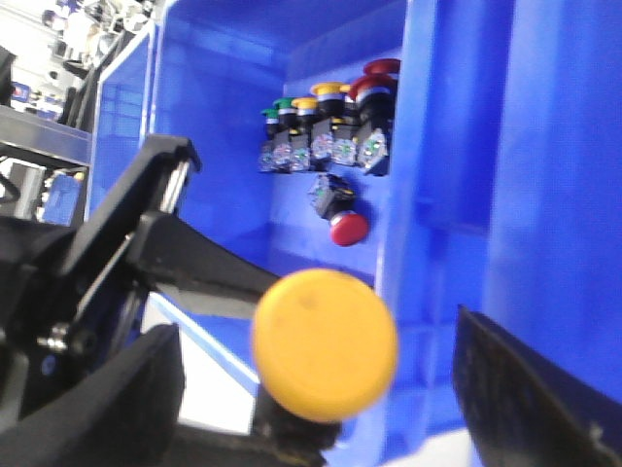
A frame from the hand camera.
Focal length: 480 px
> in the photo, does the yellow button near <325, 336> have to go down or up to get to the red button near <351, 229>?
Up
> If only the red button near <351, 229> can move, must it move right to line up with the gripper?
No
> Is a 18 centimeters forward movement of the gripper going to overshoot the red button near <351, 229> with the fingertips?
No
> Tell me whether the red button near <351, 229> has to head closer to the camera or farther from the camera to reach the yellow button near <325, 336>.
Closer
